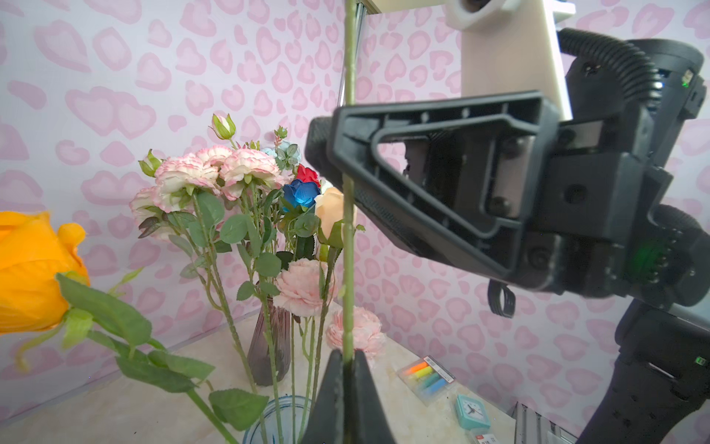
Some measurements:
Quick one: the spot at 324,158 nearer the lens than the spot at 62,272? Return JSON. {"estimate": true}
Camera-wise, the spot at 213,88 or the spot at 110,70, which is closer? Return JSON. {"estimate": "spot at 110,70"}
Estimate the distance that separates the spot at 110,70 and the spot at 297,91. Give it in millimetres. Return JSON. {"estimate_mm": 423}
